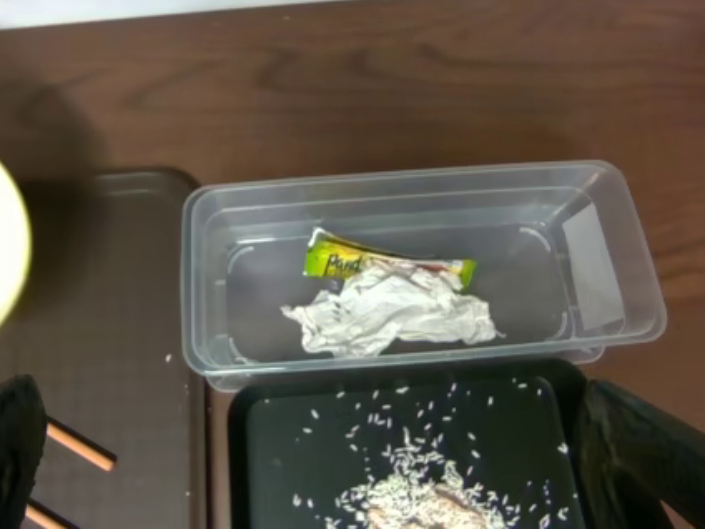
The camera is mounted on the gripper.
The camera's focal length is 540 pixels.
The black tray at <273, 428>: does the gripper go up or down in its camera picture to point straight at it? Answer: For the fingers to point right at the black tray at <273, 428>, the wrist-cam view says move down.
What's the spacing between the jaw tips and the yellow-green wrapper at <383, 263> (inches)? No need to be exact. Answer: The gap between the jaw tips and the yellow-green wrapper at <383, 263> is about 14 inches.
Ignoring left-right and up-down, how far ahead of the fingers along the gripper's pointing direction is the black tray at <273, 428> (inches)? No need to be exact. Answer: In the gripper's forward direction, the gap from the tips to the black tray at <273, 428> measures 10 inches.
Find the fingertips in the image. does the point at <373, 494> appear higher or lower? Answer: In the image, the point at <373, 494> appears lower than the fingertips.
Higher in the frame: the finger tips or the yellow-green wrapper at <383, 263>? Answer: In the frame, the yellow-green wrapper at <383, 263> appears higher than the finger tips.
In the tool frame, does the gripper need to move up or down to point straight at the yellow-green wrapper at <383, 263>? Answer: In gripper coordinates, pointing straight at the yellow-green wrapper at <383, 263> requires the gripper to move down.
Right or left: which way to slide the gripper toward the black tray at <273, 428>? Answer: For alignment with the black tray at <273, 428>, the direction of travel is left.
